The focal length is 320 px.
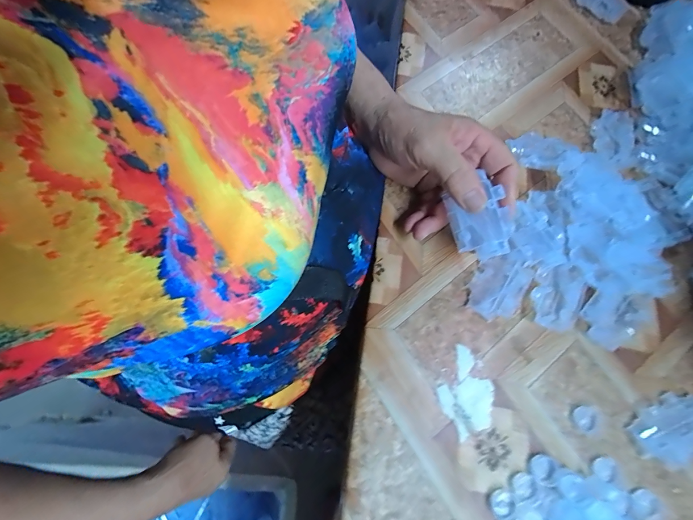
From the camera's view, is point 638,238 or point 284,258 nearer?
point 284,258

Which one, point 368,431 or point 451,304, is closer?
point 368,431

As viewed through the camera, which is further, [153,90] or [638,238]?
[638,238]

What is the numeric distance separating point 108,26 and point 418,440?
30.3cm

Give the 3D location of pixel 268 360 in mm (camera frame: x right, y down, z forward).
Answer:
(-65, 83, 262)

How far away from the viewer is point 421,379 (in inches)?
10.60

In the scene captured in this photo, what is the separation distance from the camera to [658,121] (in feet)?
1.10

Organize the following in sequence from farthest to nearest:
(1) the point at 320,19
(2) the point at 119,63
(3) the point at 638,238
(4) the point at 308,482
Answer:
1. (4) the point at 308,482
2. (3) the point at 638,238
3. (1) the point at 320,19
4. (2) the point at 119,63

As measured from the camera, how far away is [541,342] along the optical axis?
0.28m

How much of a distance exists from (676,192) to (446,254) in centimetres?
23.1

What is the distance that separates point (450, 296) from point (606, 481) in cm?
18.0

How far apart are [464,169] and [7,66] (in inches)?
9.36

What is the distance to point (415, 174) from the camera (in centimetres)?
29.8

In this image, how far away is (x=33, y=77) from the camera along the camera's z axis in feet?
0.31

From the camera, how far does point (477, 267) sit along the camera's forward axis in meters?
0.30

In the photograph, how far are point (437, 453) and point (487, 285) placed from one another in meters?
0.15

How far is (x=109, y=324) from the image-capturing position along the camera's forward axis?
0.416ft

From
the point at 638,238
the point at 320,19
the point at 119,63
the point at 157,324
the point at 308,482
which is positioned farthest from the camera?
the point at 308,482

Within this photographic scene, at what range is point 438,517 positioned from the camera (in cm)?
24.2

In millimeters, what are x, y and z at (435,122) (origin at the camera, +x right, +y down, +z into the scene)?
(70, -108, 249)

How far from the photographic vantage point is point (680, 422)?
0.26 meters

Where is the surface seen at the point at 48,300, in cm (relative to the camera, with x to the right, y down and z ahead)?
(-10.3, 1.4, 10.9)

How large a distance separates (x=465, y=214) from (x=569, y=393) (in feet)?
0.58
